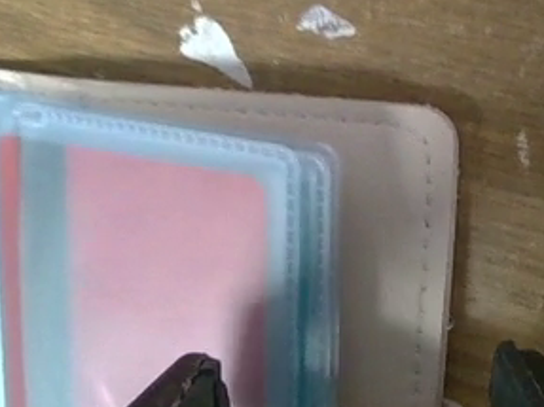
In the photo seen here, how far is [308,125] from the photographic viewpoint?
10.3cm

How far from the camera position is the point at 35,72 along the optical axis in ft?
0.428

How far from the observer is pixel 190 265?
0.109m

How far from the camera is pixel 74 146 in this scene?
115mm

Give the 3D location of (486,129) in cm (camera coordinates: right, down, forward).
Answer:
(2.8, -1.0, 9.4)

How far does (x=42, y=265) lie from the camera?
125mm

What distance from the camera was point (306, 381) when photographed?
0.105m

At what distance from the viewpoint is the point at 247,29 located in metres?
0.108

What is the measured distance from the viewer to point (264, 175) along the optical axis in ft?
0.325

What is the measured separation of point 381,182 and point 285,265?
1.7cm

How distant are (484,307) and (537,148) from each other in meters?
0.023

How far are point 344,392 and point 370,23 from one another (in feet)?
0.170

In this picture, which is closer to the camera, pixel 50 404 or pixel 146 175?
pixel 146 175

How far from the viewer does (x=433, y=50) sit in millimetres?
95

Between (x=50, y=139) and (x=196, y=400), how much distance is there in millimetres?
51

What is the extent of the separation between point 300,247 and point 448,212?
0.020 meters

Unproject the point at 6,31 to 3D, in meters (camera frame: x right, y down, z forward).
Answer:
(-0.046, -0.030, 0.132)

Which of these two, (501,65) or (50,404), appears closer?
(501,65)

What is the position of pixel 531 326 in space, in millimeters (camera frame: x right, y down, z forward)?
(35, 16, 97)

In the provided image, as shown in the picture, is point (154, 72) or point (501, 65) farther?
point (154, 72)

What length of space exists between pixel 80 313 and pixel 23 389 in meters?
0.022
